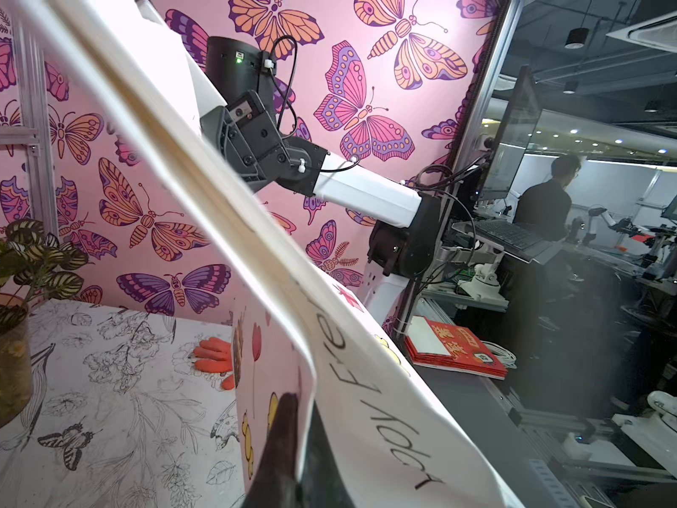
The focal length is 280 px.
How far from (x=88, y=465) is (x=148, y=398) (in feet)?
0.425

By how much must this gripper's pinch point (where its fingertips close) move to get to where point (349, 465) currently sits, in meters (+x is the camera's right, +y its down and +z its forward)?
(0.017, 0.017, 0.002)

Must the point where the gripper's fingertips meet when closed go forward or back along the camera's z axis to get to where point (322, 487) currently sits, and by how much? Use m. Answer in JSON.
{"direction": "back", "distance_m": 0.035}

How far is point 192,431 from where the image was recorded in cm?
49.4

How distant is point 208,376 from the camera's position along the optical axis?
23.81 inches

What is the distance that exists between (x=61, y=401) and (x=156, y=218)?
0.409m

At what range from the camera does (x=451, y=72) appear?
26.72 inches

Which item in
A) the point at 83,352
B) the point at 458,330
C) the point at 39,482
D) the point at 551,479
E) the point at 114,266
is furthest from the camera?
the point at 458,330

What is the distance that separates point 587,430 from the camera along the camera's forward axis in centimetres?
76.0

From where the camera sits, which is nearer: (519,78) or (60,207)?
(519,78)

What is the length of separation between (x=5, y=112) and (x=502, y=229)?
1153 mm

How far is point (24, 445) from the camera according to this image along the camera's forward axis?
1.273 feet

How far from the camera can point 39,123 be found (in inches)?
21.95

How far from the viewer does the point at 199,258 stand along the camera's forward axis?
73.5 centimetres

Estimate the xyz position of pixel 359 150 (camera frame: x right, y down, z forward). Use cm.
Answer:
(4.6, -23.7, 70.9)

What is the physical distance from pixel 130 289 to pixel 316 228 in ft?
1.807

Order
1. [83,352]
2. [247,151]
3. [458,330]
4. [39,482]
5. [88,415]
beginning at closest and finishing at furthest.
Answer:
[247,151], [39,482], [88,415], [83,352], [458,330]

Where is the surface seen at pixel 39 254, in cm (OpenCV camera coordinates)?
(-48.8, 0.1, 40.2)

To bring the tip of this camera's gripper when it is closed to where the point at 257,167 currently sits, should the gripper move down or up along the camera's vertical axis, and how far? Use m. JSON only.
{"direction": "up", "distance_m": 0.114}

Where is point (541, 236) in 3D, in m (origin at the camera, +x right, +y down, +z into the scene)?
(0.547, -0.046, 0.872)

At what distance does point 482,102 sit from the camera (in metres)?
0.685

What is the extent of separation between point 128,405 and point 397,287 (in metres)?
0.536

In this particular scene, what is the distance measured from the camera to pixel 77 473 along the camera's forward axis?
38.3 cm

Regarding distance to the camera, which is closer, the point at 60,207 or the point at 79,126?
the point at 79,126

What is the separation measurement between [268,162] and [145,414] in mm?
535

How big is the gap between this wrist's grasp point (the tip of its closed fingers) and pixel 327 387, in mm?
12

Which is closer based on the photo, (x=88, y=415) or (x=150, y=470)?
(x=150, y=470)
